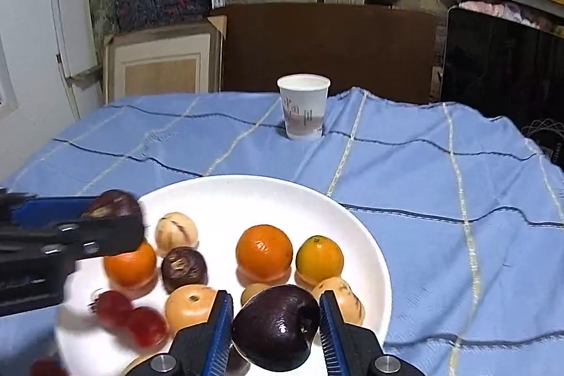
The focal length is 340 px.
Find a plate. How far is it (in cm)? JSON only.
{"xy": [275, 193], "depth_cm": 32.9}
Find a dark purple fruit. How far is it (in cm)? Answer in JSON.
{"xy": [278, 327], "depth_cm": 11.0}
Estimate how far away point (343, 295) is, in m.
0.21
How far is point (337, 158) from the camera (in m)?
0.44
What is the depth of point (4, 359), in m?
0.20
